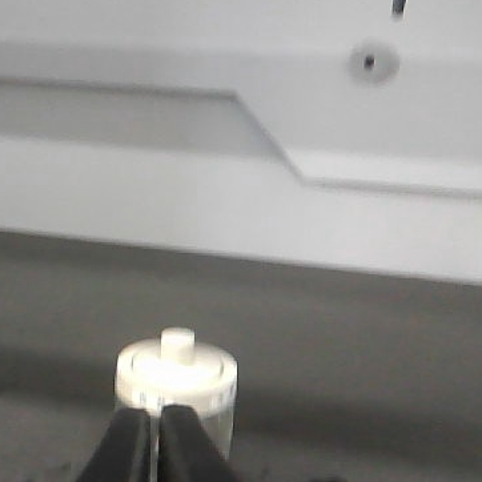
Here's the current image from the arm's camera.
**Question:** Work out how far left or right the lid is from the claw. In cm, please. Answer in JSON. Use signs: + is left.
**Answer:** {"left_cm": -0.7}

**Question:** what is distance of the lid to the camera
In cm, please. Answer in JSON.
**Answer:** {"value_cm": 42.3}

